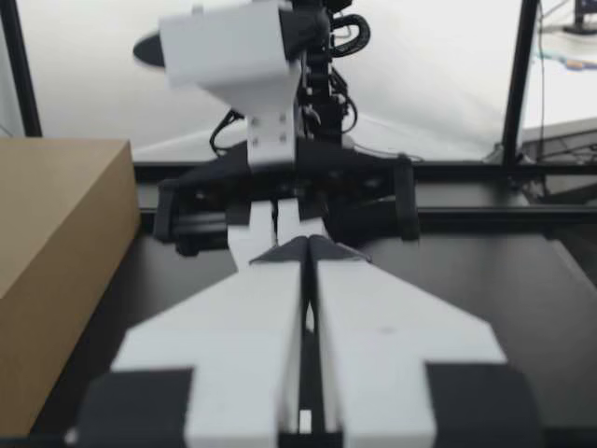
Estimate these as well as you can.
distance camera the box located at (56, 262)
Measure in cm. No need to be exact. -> It's 52 cm away.
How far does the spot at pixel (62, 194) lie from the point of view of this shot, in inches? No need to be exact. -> The spot at pixel (62, 194) sits about 23 in away.
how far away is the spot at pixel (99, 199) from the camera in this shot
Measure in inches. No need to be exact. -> It's 25 in away.
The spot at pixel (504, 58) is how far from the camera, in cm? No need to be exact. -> The spot at pixel (504, 58) sits about 94 cm away.
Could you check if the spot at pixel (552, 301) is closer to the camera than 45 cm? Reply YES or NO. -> NO
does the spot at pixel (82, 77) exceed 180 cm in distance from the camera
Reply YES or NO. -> NO
